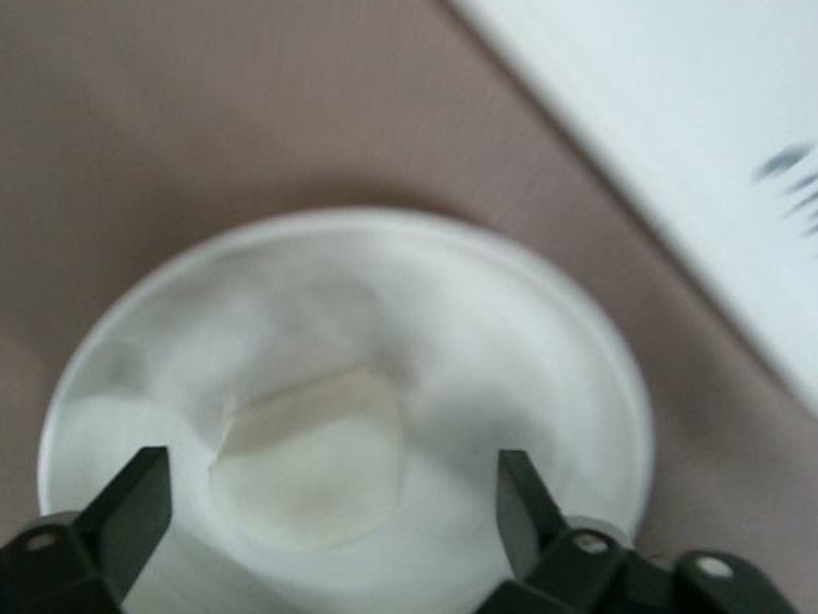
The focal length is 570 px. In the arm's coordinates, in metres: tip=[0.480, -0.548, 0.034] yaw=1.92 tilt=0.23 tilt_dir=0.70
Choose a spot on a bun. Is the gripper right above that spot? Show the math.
Bun: at (312, 460)
Going straight down, the gripper lands at: (332, 459)
Error right in the picture ≈ -0.007 m
Error up in the picture ≈ -0.001 m
Picture right, in the arm's axes = (cos(yaw), sin(yaw)) = (cos(1.92), sin(1.92)) = (-0.342, 0.940)
Picture up, in the arm's axes = (-sin(yaw), cos(yaw)) = (-0.940, -0.342)
Move = error right * picture right + error up * picture up = -0.007 * (-0.342, 0.940) + (-0.001) * (-0.940, -0.342) = (0.003, -0.006) m
New position = tip + move = (0.480, -0.548) + (0.003, -0.006) = (0.483, -0.554) m
Length of the move = sqrt(0.003^2 + (-0.006)^2) = 0.007 m
Lined up (within 0.02 m)? 0.007 < 0.02, so yes
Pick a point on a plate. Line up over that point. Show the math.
Plate: at (483, 339)
Going straight down, the gripper lands at: (332, 459)
Error right in the picture ≈ 0.050 m
Error up in the picture ≈ 0.032 m
Picture right, in the arm's axes = (cos(yaw), sin(yaw)) = (cos(1.92), sin(1.92)) = (-0.342, 0.940)
Picture up, in the arm's axes = (-sin(yaw), cos(yaw)) = (-0.940, -0.342)
Move = error right * picture right + error up * picture up = 0.050 * (-0.342, 0.940) + 0.032 * (-0.940, -0.342) = (-0.047, 0.036) m
New position = tip + move = (0.480, -0.548) + (-0.047, 0.036) = (0.433, -0.512) m
Length of the move = sqrt((-0.047)^2 + 0.036^2) = 0.059 m
Lined up before moving (within 0.02 m)? 0.059 >= 0.02, so no
